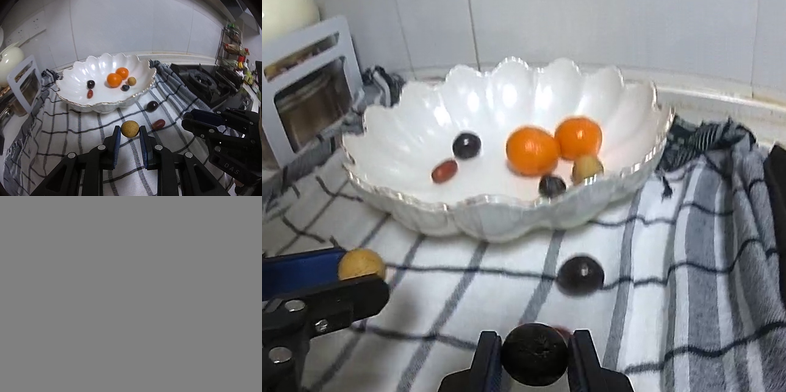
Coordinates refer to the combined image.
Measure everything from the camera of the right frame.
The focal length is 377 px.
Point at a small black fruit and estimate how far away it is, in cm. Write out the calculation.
Location: (535, 354)
Edge pixels: (535, 322), (535, 387)
Size in the image = 387 - 322 = 65 px
Physical size ~ 2.1 cm
Distance = focal length * physical size / size in the image = 377 * 2.1 / 65 = 12.2 cm
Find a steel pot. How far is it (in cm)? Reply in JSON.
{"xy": [309, 95], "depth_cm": 40.5}
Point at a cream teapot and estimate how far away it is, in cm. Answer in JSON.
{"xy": [266, 16], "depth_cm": 32.0}
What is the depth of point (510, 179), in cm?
33.1
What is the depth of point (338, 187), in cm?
37.2
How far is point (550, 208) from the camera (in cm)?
22.2
